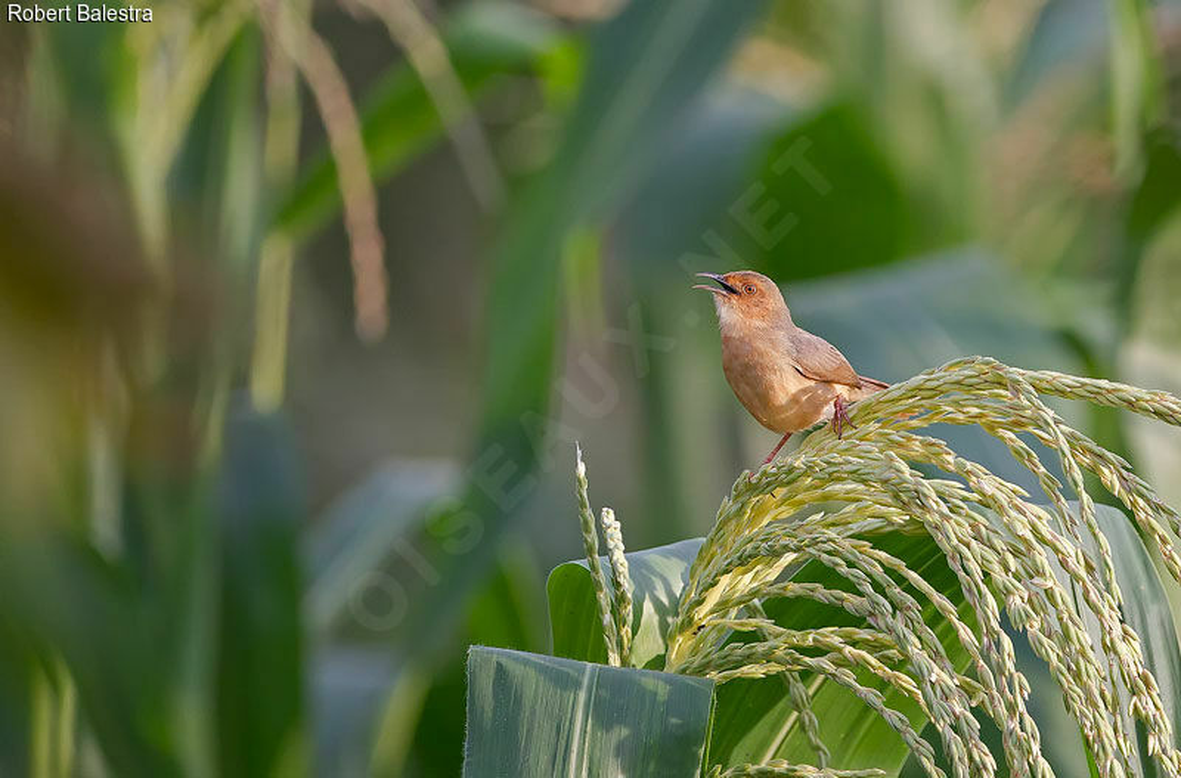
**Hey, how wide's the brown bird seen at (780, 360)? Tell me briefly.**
Probably around 4.0 centimetres.

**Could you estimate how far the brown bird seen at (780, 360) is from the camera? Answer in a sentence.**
It's about 81.0 centimetres away.

